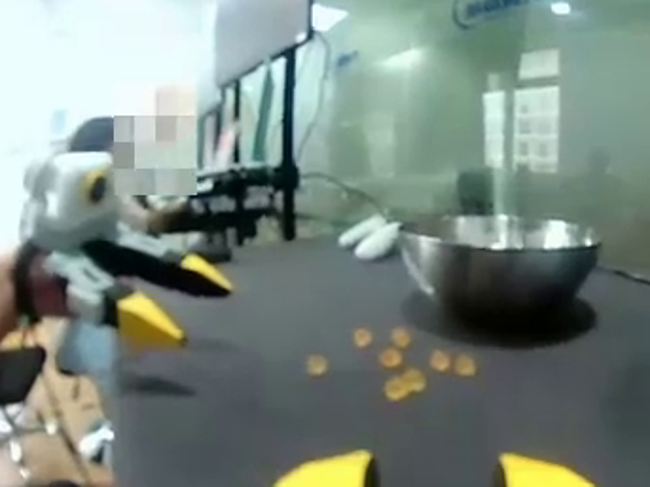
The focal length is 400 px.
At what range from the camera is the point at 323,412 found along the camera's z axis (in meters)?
0.237

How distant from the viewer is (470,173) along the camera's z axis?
83.4 centimetres

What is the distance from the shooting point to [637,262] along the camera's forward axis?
0.504 metres

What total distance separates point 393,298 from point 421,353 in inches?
5.99

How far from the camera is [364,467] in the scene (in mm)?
98

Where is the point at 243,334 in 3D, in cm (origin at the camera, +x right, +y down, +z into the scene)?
(-8.1, 8.5, 37.5)

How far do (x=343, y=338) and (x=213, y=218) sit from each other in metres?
1.603

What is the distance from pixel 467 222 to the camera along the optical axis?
0.445m

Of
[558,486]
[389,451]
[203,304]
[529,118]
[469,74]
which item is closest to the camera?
[558,486]

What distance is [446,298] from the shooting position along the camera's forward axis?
320 millimetres

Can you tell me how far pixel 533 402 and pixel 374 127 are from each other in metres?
1.034

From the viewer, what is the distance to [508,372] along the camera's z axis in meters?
0.259

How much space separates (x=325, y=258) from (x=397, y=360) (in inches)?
16.20

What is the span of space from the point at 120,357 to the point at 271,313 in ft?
0.565

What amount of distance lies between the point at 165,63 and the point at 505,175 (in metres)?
3.389

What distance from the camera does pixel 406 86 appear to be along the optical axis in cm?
99.1

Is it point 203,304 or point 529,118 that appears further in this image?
point 529,118

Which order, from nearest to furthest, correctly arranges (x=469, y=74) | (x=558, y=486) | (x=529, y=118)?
(x=558, y=486), (x=529, y=118), (x=469, y=74)

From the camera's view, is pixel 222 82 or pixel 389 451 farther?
pixel 222 82

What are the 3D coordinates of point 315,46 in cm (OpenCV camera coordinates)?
(-7.7, -76.6, 143.8)

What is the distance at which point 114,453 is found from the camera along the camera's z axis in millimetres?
195

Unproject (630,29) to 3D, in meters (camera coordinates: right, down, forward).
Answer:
(0.464, -0.377, 0.445)

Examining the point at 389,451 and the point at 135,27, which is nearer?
the point at 389,451
